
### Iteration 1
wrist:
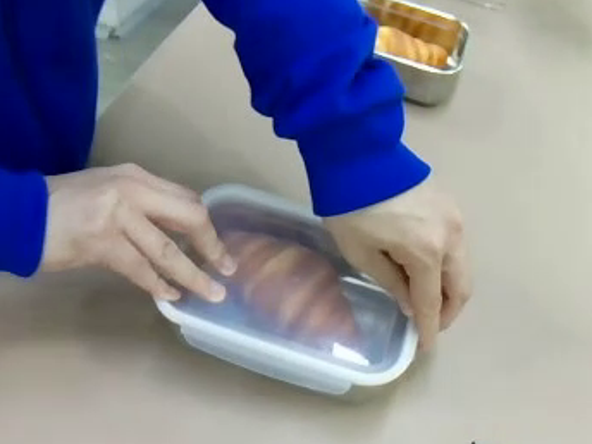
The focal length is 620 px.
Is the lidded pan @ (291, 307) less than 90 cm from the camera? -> Yes.
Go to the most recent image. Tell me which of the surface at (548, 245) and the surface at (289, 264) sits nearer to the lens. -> surface at (289, 264)

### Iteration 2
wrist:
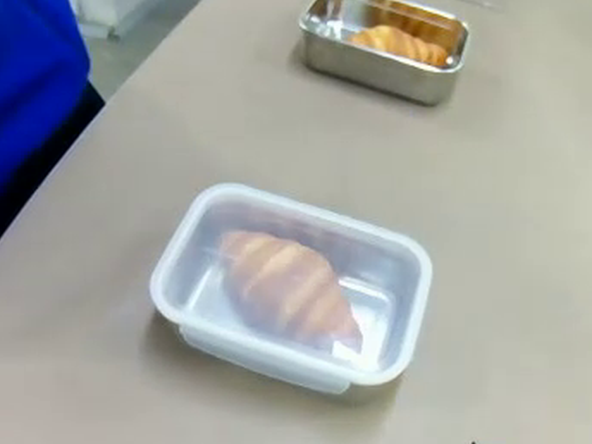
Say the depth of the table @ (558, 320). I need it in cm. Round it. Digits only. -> 52
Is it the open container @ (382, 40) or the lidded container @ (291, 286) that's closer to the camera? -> lidded container
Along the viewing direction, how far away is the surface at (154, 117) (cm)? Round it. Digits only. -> 63

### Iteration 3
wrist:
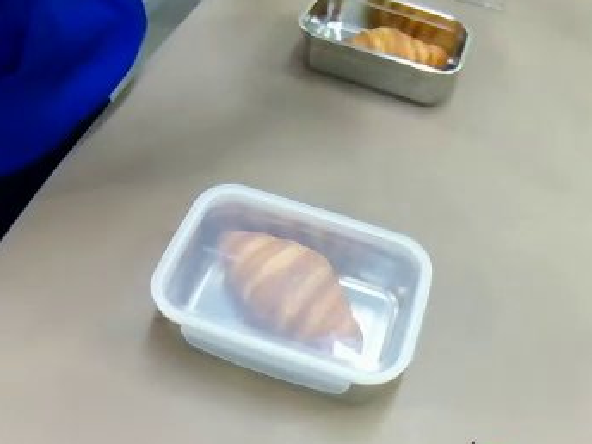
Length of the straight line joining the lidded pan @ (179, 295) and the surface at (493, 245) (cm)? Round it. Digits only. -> 29
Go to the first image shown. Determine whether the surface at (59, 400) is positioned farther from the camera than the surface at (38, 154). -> No.
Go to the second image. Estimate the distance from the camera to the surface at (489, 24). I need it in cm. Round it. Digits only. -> 82
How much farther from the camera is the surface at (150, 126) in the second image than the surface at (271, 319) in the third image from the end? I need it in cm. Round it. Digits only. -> 17
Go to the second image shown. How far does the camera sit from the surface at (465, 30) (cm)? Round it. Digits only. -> 70
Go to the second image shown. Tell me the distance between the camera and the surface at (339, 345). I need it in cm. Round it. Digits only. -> 47
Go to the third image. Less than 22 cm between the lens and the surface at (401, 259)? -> No.
